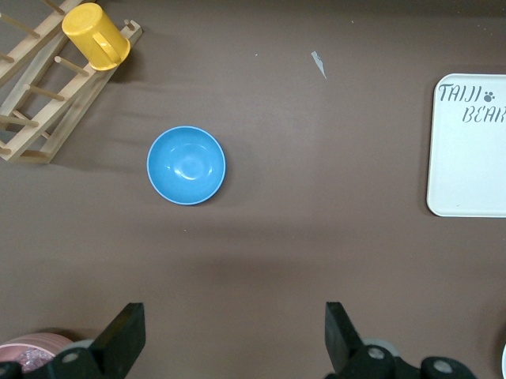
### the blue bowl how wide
roughly 13.4 cm

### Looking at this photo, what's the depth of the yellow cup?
roughly 43.7 cm

